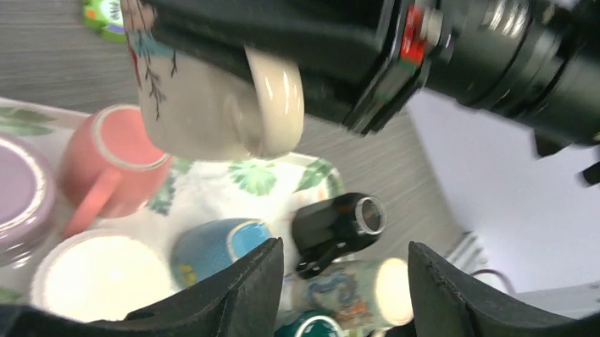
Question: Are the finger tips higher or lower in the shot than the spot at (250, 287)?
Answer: higher

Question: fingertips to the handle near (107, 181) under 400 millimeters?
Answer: yes

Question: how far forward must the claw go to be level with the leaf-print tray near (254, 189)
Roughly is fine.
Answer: roughly 9 inches

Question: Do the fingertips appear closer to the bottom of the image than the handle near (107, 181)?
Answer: yes

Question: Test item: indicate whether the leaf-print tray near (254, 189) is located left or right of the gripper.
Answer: left

